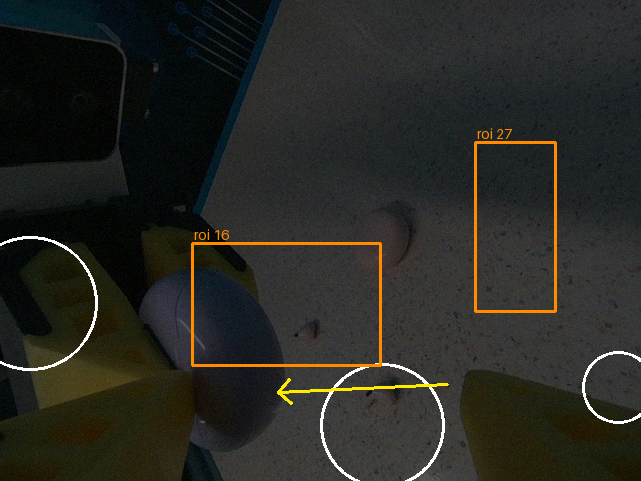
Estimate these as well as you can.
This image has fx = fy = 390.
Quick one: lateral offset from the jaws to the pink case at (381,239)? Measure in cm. Right 4.2 cm
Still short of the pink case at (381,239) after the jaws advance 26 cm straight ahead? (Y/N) N
